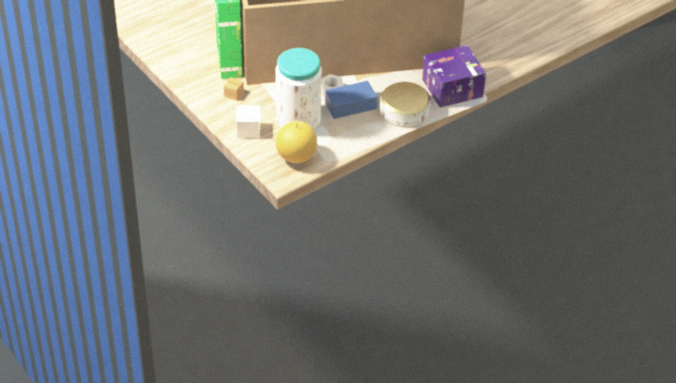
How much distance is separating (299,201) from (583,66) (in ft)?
2.996

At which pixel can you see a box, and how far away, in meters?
(453, 76), 2.514 meters

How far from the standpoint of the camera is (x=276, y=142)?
7.923ft

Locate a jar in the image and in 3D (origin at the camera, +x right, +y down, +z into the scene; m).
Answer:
(298, 88), at (-0.065, -0.170, 2.409)

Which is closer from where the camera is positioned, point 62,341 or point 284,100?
point 284,100

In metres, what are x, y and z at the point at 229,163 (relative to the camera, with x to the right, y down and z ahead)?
(-0.270, -0.070, 3.633)

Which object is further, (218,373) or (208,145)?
(208,145)

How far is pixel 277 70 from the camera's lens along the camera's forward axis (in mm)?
2427

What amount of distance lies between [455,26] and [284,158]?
1.311 feet

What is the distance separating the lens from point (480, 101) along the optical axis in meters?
2.556

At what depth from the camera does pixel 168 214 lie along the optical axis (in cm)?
350.5

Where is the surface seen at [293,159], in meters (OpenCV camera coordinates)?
(-0.073, -0.053, 2.407)

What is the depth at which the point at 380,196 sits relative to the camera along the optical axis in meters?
3.563

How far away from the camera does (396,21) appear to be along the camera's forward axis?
99.44 inches

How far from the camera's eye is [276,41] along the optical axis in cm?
251.3

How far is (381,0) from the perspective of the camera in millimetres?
2488

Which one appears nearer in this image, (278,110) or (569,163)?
(278,110)

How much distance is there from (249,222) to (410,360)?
55.0 cm

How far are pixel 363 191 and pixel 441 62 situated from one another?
1.065 meters
